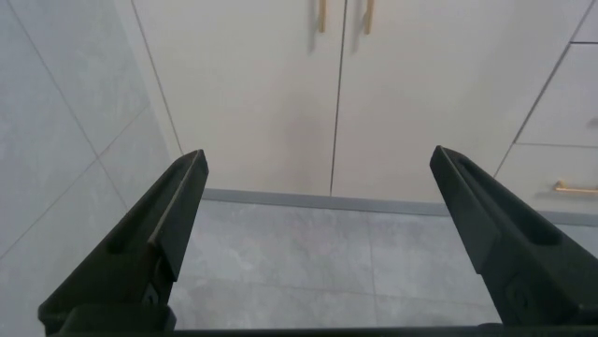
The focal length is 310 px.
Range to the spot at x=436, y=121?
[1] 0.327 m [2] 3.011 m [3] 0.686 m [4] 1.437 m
[3]

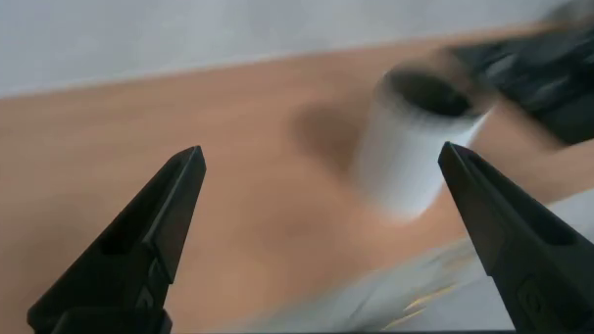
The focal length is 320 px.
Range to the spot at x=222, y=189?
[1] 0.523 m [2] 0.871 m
[1]

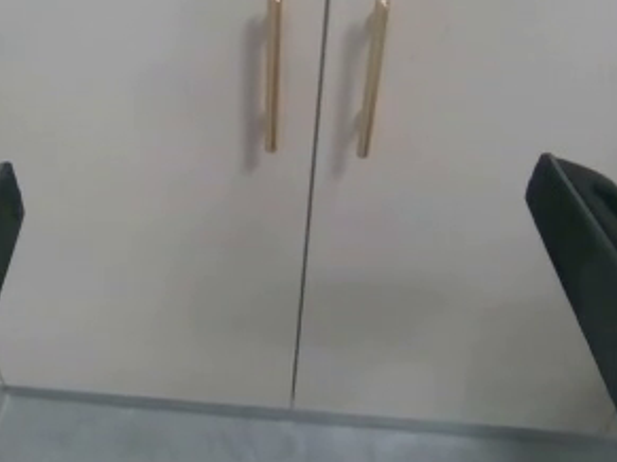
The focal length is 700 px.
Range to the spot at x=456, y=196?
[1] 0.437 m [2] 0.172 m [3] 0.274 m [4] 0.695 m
[4]

